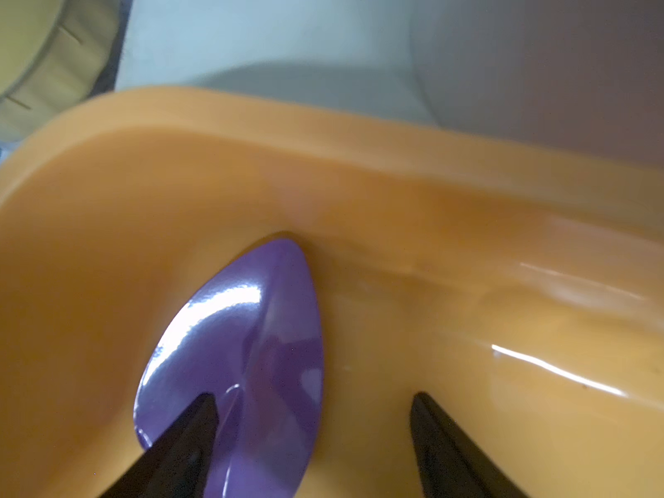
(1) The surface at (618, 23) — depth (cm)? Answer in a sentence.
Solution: The z-distance from the camera to the surface at (618, 23) is 7.7 cm.
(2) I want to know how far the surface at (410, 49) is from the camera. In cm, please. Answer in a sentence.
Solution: From the viewpoint of this photo, the surface at (410, 49) is 7.9 cm away.
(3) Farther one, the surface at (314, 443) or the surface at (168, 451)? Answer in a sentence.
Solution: Between the surface at (168, 451) and the surface at (314, 443), the one that lies farther from the camera is the surface at (314, 443).
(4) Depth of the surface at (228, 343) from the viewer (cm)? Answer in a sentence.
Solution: The z-distance from the camera to the surface at (228, 343) is 9.4 cm.
